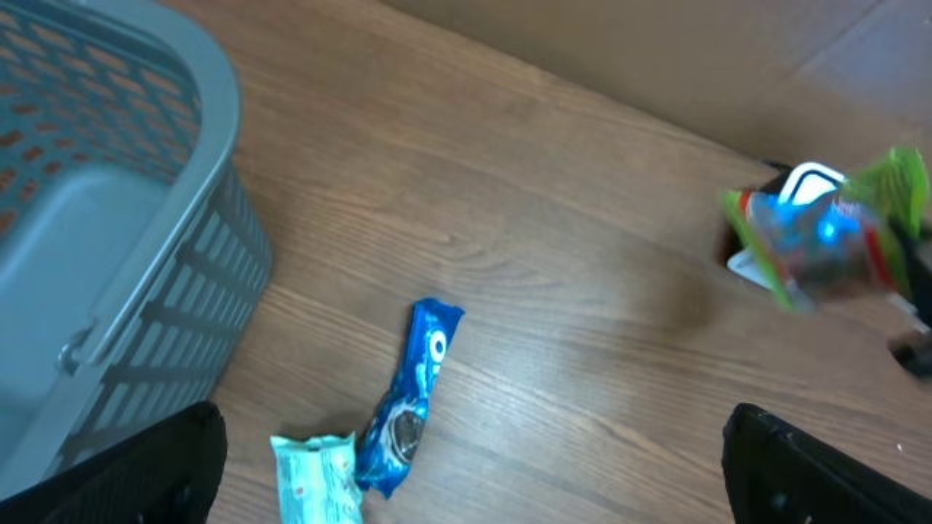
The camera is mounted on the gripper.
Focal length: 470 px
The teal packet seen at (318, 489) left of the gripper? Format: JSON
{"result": true}
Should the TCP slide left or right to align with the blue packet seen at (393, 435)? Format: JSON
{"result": "left"}
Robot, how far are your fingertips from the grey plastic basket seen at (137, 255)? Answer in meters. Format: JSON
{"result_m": 0.196}
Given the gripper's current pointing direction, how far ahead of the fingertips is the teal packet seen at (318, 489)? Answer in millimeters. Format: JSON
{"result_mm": 210}
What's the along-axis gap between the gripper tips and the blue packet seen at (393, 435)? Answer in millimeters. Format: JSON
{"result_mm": 247}
